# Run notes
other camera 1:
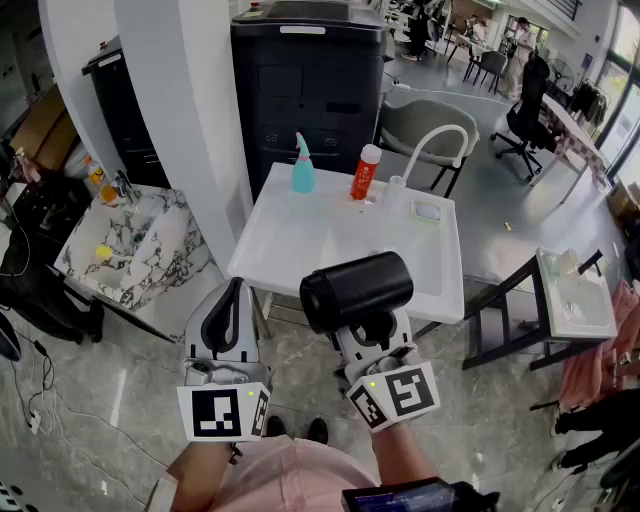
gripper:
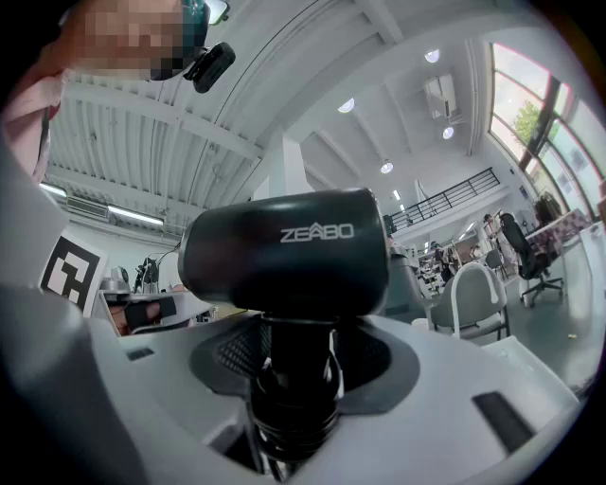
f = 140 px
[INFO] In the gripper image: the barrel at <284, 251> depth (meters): 0.07
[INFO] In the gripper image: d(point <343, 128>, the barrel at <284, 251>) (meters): 5.31
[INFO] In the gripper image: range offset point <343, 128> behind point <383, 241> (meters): 3.71
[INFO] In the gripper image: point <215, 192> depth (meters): 2.13
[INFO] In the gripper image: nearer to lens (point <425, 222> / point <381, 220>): point <381, 220>
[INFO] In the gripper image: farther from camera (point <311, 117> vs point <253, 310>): point <311, 117>
